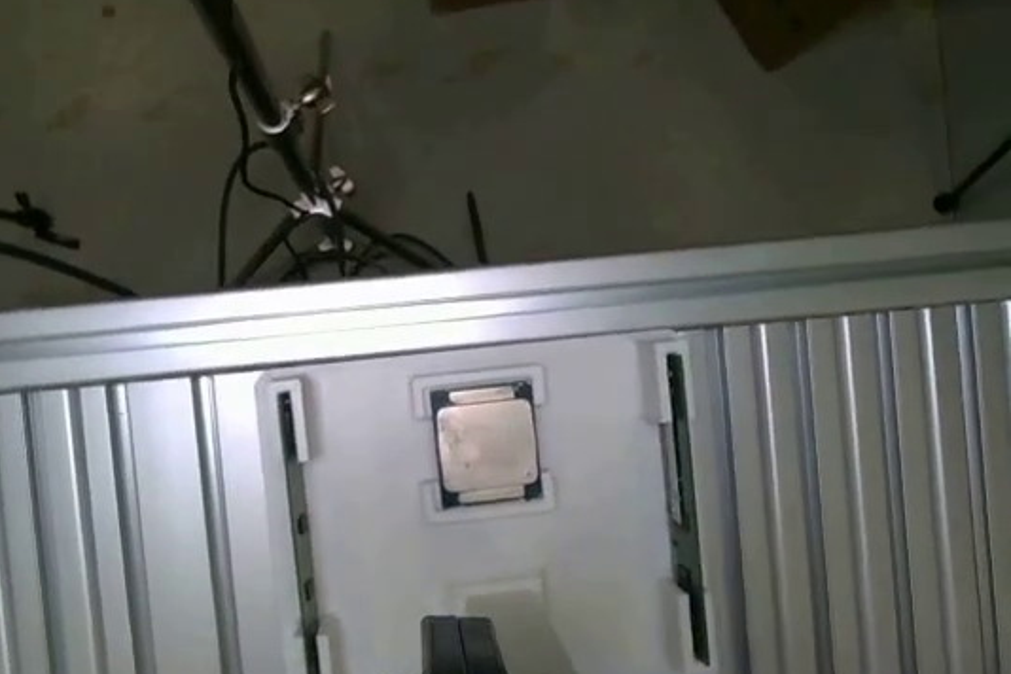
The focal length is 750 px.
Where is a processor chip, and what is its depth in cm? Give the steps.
Pixel: (487, 445)
Endpoints: (481, 389), (493, 502)
Size in pixels = sqrt((493 - 481)**2 + (502 - 389)**2) = 114 px
Real size ~ 4.9 cm
Depth = focal length * real size / size in pixels = 750 * 4.9 / 114 = 32.2 cm
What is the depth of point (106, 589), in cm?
33.3
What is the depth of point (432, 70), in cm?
117.3
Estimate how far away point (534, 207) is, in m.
1.163
